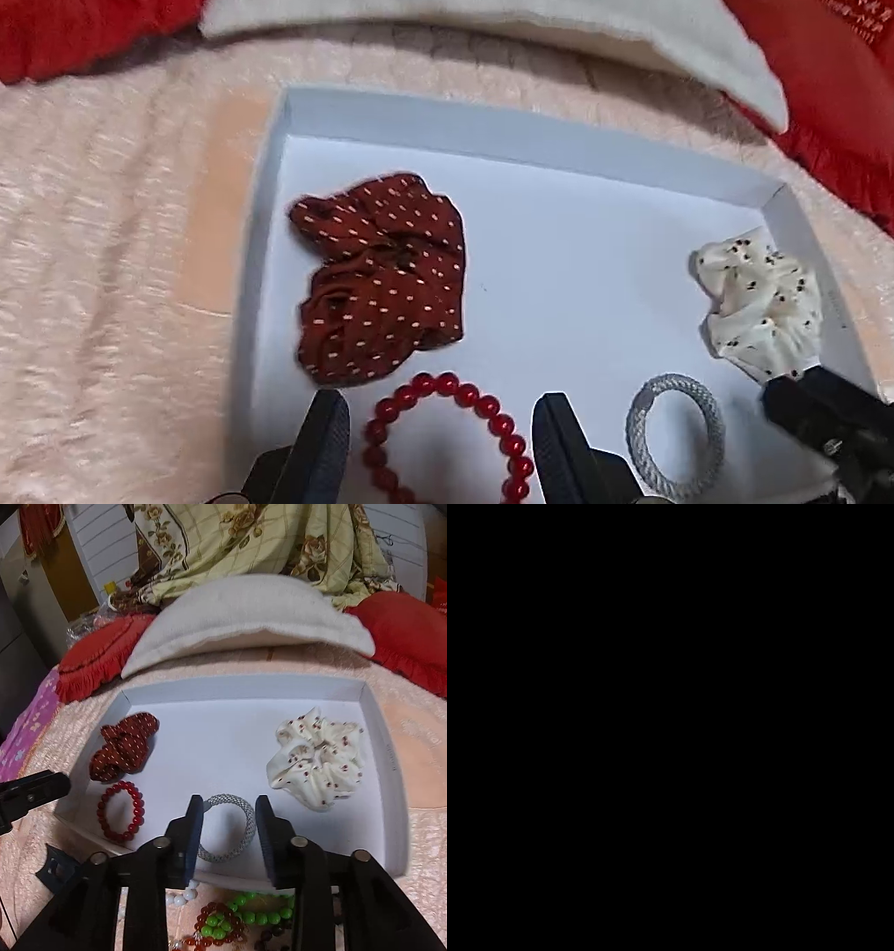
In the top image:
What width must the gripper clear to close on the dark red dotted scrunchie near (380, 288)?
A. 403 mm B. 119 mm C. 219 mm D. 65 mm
D. 65 mm
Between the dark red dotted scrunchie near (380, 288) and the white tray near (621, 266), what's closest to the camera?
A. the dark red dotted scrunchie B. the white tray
A. the dark red dotted scrunchie
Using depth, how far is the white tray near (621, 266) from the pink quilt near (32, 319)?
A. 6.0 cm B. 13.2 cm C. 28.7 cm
C. 28.7 cm
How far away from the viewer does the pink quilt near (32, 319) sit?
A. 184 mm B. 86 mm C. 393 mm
A. 184 mm
